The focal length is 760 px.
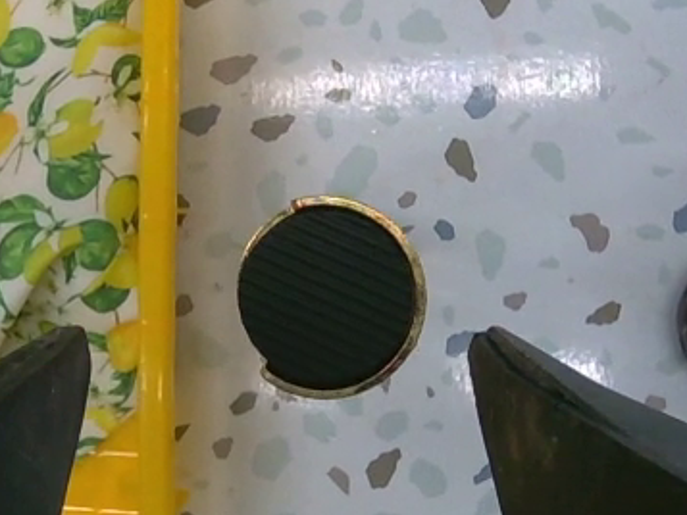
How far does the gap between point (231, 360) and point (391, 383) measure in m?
0.071

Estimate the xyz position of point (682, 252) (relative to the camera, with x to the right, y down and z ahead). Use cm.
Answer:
(14.2, -0.2, 33.0)

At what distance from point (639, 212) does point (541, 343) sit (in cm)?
6.9

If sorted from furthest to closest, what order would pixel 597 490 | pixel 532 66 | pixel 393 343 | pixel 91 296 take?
pixel 532 66, pixel 91 296, pixel 393 343, pixel 597 490

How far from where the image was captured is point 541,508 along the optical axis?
0.361 ft

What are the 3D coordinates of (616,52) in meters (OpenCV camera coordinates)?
(0.114, -0.086, 0.325)

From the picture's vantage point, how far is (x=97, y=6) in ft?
0.933

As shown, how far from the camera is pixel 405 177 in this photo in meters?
0.329

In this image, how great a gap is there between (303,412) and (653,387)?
151mm

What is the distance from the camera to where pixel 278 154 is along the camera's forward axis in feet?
1.080

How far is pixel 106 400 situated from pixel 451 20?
8.52 inches

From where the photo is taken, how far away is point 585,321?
0.332m

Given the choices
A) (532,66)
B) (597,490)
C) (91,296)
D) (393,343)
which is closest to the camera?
(597,490)

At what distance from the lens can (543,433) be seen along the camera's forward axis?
0.109 meters

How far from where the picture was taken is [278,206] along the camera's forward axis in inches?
13.02

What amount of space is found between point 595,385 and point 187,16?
26.8cm

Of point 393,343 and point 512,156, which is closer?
point 393,343

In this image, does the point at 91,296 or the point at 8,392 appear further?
the point at 91,296

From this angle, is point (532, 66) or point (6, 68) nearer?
point (6, 68)

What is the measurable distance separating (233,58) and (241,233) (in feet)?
0.250

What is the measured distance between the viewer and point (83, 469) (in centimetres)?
33.5

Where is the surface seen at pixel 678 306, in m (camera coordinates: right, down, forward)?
(0.141, 0.021, 0.331)

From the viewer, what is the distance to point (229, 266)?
0.333 meters
